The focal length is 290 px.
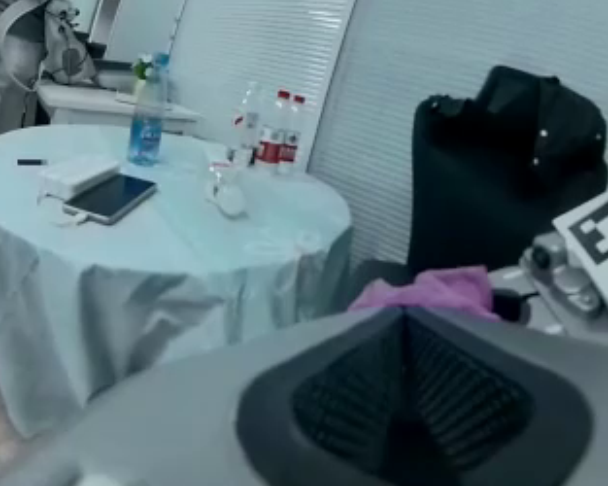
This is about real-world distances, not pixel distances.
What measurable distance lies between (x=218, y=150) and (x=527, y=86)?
88.7 centimetres

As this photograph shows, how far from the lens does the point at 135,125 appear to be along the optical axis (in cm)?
58.3

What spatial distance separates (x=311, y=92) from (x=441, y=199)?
0.677m

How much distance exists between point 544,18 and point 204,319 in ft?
3.480

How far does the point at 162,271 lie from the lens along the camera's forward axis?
33.6 cm

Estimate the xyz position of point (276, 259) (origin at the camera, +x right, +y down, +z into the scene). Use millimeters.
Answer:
(-37, 23, 421)

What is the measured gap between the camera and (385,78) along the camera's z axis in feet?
2.656

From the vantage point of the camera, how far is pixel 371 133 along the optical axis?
2.900ft

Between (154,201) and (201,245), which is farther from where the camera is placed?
(154,201)

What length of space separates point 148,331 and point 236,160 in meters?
0.533

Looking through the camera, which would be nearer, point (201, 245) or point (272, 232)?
point (201, 245)

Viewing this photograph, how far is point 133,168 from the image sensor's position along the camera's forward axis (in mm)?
582

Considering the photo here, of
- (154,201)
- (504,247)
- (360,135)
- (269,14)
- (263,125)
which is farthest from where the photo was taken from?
(269,14)

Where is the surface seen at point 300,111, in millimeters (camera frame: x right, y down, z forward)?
(-24, -376, 806)

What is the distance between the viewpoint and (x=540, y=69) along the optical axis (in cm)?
53.3

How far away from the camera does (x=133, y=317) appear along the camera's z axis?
13.74 inches

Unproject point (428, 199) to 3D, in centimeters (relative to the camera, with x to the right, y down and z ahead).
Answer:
(25.6, -8.4, 56.8)

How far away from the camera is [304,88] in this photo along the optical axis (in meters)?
0.993

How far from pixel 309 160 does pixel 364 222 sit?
0.985 ft

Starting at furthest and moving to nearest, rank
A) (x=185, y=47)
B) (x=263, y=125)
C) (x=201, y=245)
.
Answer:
(x=185, y=47)
(x=263, y=125)
(x=201, y=245)

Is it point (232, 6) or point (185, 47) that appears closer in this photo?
point (232, 6)

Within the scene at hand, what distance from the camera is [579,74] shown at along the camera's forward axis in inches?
18.62

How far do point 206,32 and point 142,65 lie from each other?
457 millimetres
